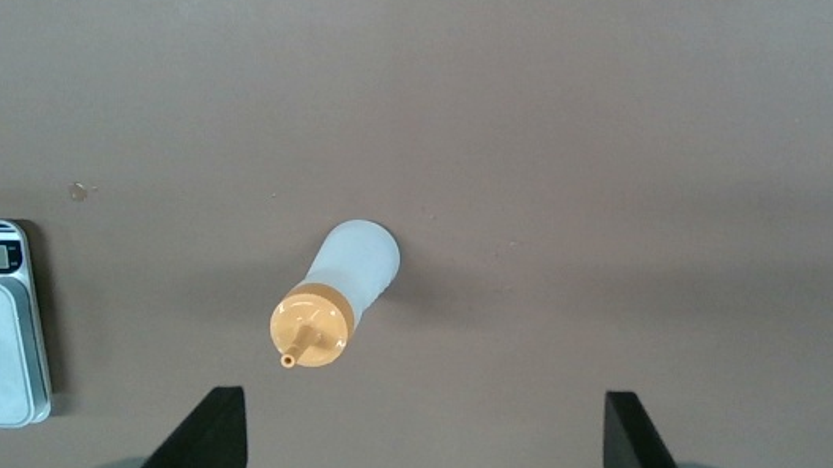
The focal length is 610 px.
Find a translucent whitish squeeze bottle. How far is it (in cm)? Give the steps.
Position in the image: (313, 321)
Edges: (305, 277), (359, 315)
Span in the image = √((359 − 305)² + (315 − 277)²) = 66 px
Real span ≈ 4.7 cm
Depth = focal length × real span ÷ span in the image = 610 × 4.7 ÷ 66 = 43.4 cm
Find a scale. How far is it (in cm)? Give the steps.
Position in the image: (3, 369)
Edges: (5, 222), (5, 426)
Span in the image = 426 − 222 = 204 px
Real span ≈ 19.5 cm
Depth = focal length × real span ÷ span in the image = 610 × 19.5 ÷ 204 = 58.3 cm
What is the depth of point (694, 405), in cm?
57.1
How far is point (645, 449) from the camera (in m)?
0.12
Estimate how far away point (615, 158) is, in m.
0.53
